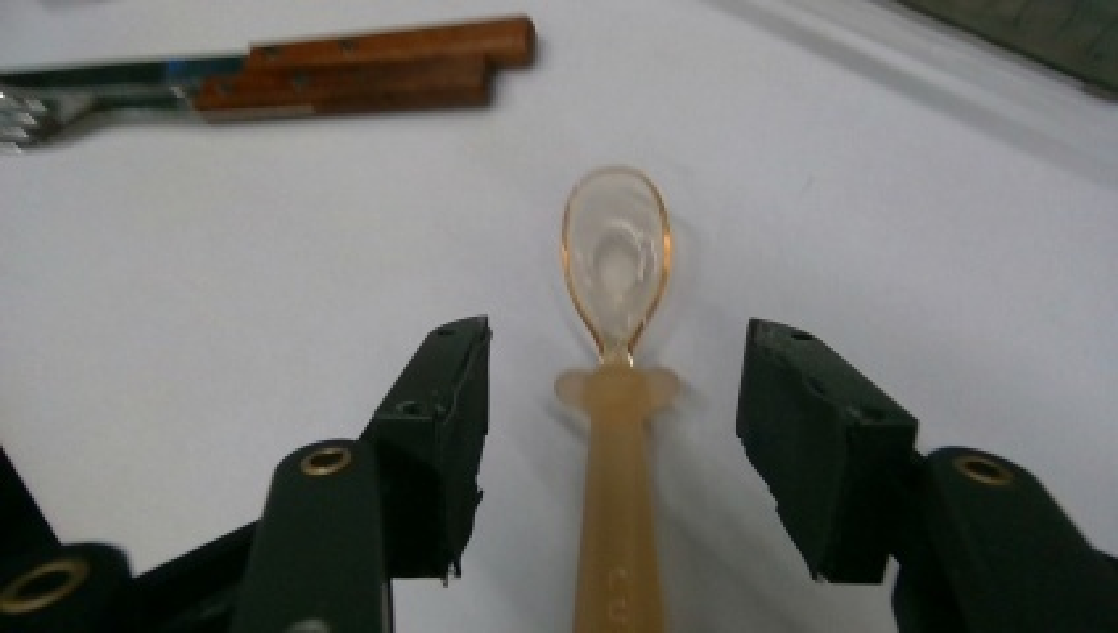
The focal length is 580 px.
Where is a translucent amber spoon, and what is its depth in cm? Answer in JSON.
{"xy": [615, 220], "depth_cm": 15.5}
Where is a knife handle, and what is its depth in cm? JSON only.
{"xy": [499, 40], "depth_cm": 17.8}
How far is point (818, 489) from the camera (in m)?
0.073
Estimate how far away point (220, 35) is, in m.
0.212
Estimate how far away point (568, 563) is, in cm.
11.8
